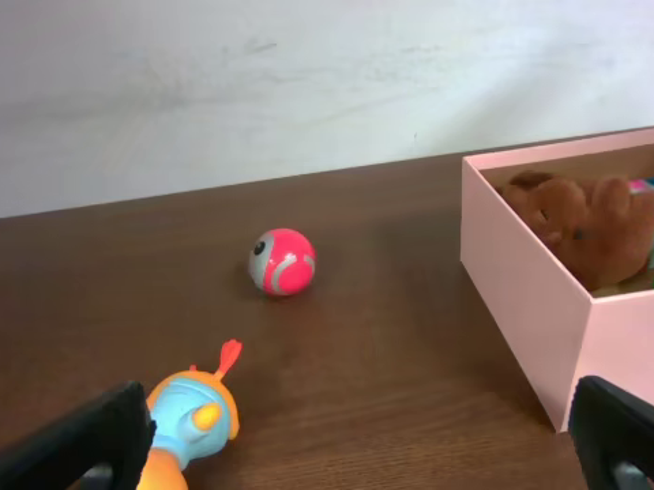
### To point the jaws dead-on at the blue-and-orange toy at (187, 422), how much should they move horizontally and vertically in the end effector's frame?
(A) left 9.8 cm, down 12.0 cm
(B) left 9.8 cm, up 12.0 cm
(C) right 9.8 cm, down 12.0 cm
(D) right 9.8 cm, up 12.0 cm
(A)

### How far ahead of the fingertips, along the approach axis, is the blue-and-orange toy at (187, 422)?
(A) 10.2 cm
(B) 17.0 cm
(A)

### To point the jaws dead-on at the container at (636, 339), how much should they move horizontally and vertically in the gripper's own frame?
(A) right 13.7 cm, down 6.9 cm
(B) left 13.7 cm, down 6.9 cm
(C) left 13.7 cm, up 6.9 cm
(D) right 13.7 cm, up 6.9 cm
(A)

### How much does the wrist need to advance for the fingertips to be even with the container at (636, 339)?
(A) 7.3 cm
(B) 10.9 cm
(B)

